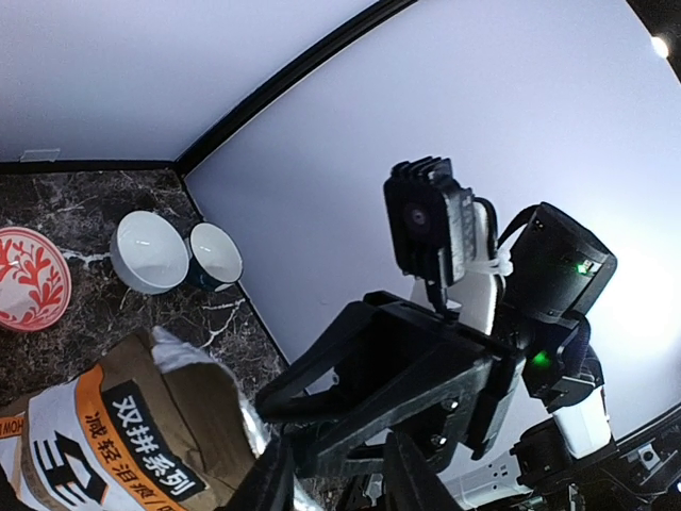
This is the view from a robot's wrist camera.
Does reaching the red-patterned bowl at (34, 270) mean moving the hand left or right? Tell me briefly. Left!
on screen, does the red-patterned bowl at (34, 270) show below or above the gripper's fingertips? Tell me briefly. In the picture, the red-patterned bowl at (34, 270) is above the gripper's fingertips.
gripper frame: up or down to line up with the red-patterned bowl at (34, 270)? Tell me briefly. It's down.
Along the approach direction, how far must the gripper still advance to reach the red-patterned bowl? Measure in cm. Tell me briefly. About 21.6 cm.
